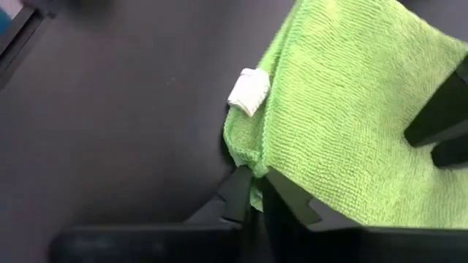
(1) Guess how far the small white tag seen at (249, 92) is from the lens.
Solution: The camera is 12.6 centimeters from the small white tag seen at (249, 92).
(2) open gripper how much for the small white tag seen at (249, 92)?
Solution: Something like 1.8 centimeters.
